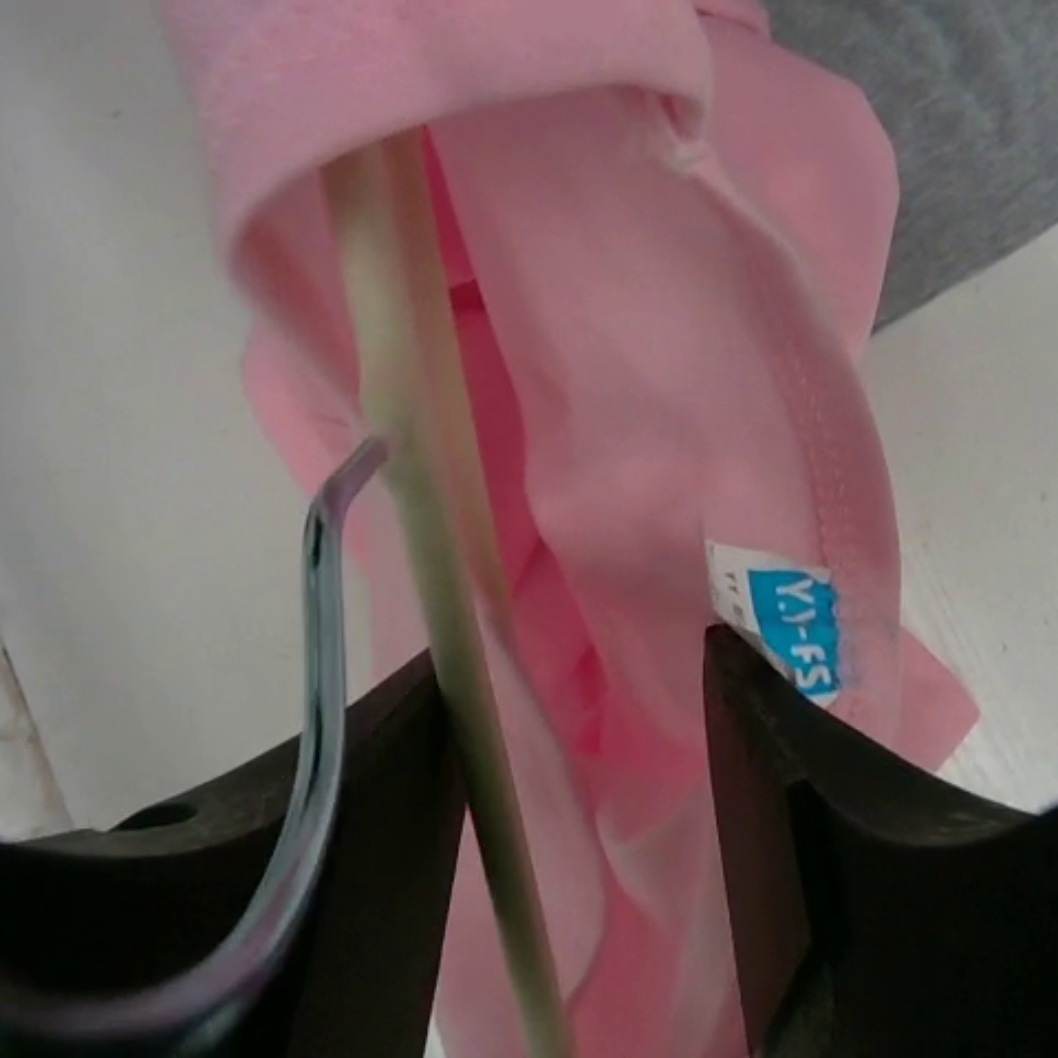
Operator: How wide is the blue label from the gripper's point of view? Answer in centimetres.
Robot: 1.6
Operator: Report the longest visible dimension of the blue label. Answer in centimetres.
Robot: 2.6
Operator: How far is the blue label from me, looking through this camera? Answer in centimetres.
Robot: 13.5
